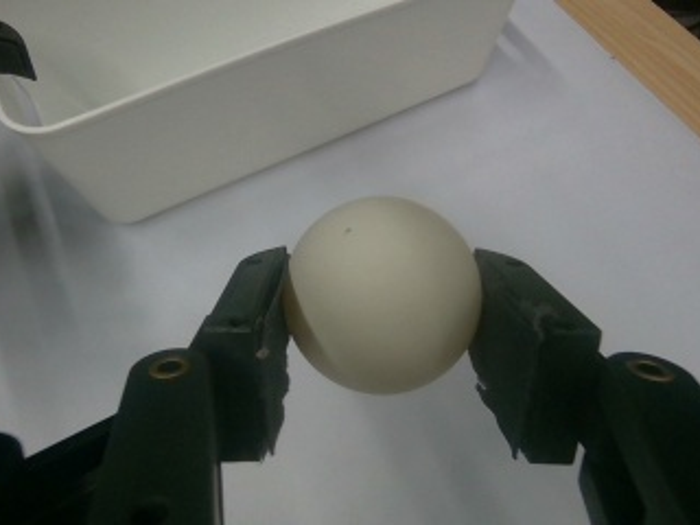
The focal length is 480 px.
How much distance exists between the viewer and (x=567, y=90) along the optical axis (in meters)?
0.330

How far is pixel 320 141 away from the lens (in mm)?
291

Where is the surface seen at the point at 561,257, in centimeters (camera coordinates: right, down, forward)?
(12.1, -0.3, 27.6)

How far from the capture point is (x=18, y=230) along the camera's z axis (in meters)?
0.271

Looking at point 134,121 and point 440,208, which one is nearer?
point 134,121

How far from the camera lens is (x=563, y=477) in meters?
0.227

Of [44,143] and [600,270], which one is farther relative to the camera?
[600,270]

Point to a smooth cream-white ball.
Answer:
[379, 294]

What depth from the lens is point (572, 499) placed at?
224 mm

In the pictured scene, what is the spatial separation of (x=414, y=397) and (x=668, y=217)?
19.0 cm

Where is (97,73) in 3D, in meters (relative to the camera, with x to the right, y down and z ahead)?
(-0.150, -0.113, 0.275)

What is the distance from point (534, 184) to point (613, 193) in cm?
4.8

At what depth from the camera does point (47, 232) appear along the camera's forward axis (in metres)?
0.271

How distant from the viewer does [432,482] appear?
22.4 cm

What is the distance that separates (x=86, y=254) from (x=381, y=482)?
203mm

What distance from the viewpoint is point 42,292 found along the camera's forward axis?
256 mm

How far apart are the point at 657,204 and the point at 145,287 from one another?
30.5 centimetres

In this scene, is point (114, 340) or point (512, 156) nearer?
point (114, 340)
